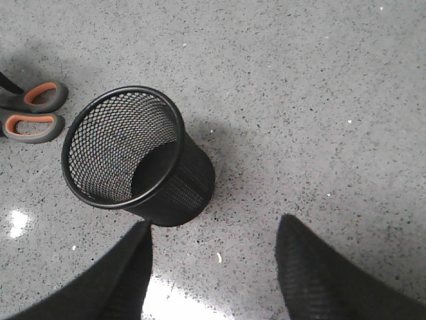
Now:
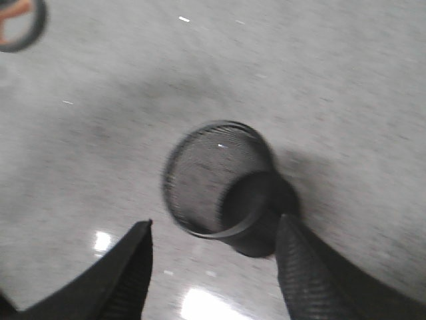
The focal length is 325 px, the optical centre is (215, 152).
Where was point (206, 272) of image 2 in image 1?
hidden
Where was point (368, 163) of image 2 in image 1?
[277, 133]
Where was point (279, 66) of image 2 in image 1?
[198, 34]
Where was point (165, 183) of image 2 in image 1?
[68, 153]
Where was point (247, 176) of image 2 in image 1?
[163, 146]
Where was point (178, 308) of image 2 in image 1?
hidden
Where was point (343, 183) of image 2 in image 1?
[255, 153]
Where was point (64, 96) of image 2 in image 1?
out of view
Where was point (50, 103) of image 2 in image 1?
out of view
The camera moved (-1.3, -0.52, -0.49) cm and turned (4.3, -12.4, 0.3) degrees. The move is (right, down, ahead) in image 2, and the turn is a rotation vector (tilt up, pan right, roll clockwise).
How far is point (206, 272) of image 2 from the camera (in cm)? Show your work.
Match in image 1: hidden, so can't triangulate
Depth: about 30.3 cm
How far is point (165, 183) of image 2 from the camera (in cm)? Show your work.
Match in image 1: (68, 153)
Lens distortion: small
Corrected for the turn = (68, 153) rotated by (-4.3, 12.4, -0.3) degrees = (146, 177)
Shift in x = 146 - 165 = -19 px
Pixels from centre = 146 - 215 = -69 px
Depth = (focal length * move right - pixels from centre * move ahead) / shift = (325 * (-1.3) - (-69) * (-0.49)) / (-19) = (-422.5 - 33.81) / (-19) = -456.31 / (-19) = 24.0 cm
